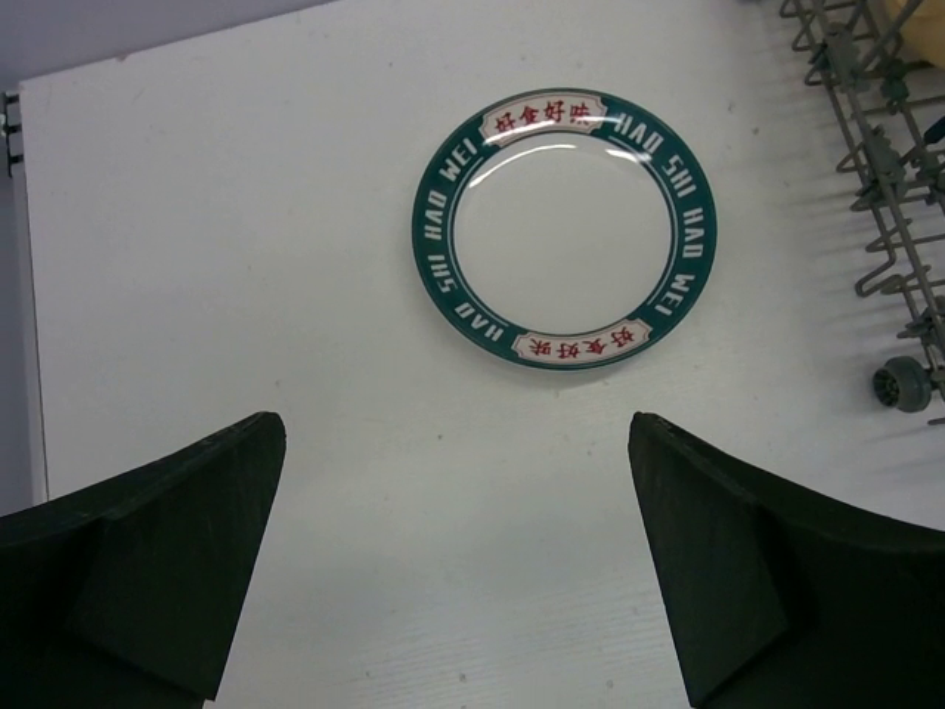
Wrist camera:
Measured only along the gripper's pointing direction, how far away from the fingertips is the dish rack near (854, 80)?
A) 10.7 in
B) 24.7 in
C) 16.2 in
A)
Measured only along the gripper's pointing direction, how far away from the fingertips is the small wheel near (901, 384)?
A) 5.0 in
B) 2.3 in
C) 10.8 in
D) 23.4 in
A)
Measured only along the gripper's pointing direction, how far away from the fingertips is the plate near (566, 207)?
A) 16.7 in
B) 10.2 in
B)
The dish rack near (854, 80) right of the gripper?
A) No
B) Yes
B)
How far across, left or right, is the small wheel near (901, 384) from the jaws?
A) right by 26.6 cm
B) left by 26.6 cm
A)
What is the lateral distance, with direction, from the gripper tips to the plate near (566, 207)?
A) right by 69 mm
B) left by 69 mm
A)
